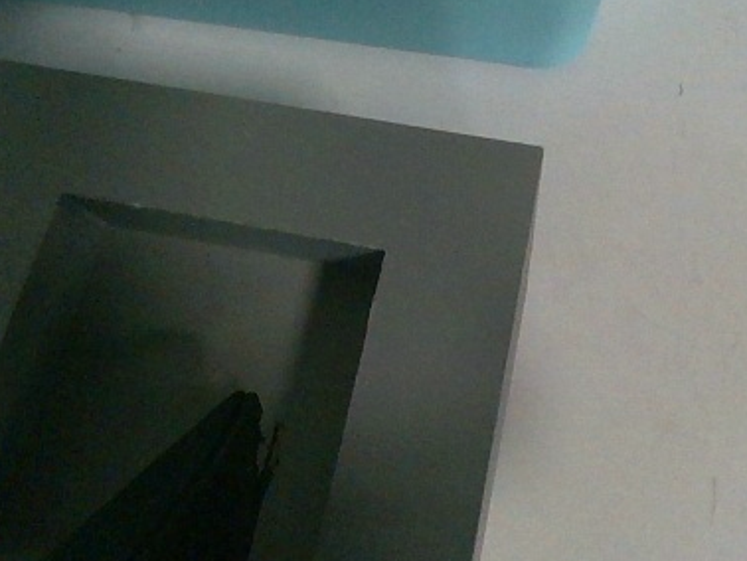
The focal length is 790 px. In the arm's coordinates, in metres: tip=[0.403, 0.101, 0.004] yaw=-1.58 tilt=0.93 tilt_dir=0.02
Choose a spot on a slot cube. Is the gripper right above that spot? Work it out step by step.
Slot cube: at (423, 251)
Spot straight below the gripper: (523, 477)
Offset right in the image ≈ -0.017 m
Offset up in the image ≈ 0.022 m
Image right, in the arm's axes = (cos(yaw), sin(yaw)) = (cos(-1.58), sin(-1.58)) = (-0.009, -1.000)
Image up, in the arm's axes = (-sin(yaw), cos(yaw)) = (1.000, -0.009)
Move = offset right × image right + offset up × image up = -0.017 × (-0.009, -1.000) + 0.022 × (1.000, -0.009) = (0.022, 0.017) m
Target = tip + move = (0.403, 0.101) + (0.022, 0.017) = (0.425, 0.118) m
Distance to move = √(0.022² + 0.017²) = 0.028 m
Lined up (within 0.02 m)? 0.028 ≥ 0.02, so no
